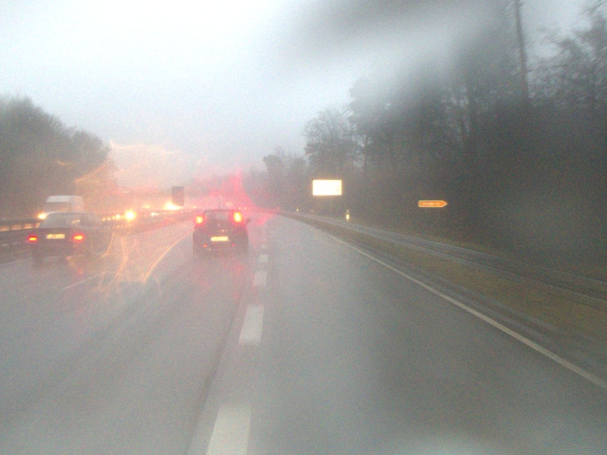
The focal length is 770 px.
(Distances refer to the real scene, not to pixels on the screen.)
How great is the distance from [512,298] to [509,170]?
743 inches

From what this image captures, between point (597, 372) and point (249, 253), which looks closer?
point (597, 372)

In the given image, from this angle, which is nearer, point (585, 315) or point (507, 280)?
point (585, 315)

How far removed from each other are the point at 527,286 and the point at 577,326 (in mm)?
1727

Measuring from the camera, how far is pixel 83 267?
1988 centimetres

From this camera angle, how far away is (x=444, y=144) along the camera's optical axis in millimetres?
42925

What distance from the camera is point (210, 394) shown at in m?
6.39

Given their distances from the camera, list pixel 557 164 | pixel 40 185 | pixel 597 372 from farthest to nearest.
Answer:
pixel 557 164, pixel 40 185, pixel 597 372

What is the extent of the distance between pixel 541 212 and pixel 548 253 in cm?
232

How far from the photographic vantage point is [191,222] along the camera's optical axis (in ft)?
72.9

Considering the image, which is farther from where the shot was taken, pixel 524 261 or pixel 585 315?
pixel 524 261

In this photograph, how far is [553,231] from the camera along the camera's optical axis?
26876 millimetres

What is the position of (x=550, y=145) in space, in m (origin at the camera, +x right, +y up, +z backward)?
(9.10, 2.91, -28.83)

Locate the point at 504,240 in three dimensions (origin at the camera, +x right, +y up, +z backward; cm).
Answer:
(846, -50, -3293)

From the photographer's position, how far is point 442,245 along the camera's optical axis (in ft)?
142

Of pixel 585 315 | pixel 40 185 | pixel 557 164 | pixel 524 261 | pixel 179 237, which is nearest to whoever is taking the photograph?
pixel 585 315

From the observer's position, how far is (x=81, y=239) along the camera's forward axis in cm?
1991

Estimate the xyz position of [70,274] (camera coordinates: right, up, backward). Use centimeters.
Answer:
(-601, -116, -1982)

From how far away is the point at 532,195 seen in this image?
97.3 feet

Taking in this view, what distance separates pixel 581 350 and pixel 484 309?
2.88 metres

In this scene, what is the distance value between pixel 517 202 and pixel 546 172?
370 cm

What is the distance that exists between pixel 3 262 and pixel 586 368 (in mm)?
15758

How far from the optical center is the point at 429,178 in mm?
43245
